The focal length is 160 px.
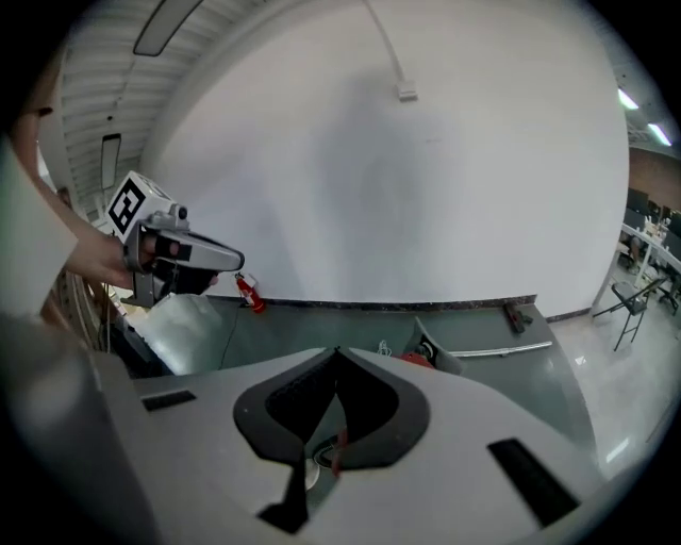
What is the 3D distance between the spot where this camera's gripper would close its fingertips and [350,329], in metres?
1.110

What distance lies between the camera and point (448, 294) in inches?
38.69

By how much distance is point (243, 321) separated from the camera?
59.07 inches

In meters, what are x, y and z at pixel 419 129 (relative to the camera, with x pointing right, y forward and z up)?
(0.382, 0.579, 0.681)

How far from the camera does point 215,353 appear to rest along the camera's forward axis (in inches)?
47.99

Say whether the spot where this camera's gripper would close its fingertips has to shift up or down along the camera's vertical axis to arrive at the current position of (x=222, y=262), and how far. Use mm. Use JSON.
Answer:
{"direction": "up", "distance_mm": 63}

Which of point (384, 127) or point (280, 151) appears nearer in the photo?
point (384, 127)

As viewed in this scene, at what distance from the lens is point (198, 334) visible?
146.6 centimetres

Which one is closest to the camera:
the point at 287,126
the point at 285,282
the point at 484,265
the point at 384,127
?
the point at 384,127

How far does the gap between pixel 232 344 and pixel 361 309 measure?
48.36 inches

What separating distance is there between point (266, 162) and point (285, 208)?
332 mm

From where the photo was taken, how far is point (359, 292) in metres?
1.194

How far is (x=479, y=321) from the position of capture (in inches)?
34.37

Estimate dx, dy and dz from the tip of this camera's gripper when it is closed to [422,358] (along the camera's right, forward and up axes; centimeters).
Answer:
(26.9, 33.5, -22.5)

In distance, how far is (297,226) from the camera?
105.6cm

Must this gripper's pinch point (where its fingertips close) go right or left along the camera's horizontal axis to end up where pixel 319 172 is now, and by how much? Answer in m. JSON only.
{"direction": "left", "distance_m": 0.111}

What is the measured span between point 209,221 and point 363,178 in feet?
4.968

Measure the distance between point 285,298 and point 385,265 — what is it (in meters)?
1.005

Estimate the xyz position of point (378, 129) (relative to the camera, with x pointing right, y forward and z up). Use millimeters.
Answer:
(188, 635, 701)

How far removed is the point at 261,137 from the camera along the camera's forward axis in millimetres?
792

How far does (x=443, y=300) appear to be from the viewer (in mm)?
1021

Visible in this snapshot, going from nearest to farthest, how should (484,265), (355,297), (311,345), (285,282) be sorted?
1. (484,265)
2. (311,345)
3. (355,297)
4. (285,282)

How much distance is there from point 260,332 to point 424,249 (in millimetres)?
1470

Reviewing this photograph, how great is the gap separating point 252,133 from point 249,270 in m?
1.172

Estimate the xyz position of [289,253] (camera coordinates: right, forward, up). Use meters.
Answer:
(-0.387, 1.198, 0.129)

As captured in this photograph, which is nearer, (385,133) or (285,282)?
(385,133)

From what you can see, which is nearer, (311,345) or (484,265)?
(484,265)
